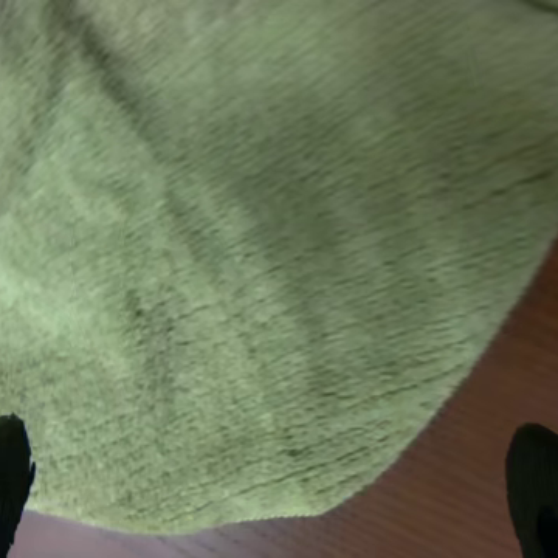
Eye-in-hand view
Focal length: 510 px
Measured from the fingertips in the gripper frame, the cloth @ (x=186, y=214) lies 2.5 centimetres to the left, 2.3 centimetres up and 8.1 centimetres forward.
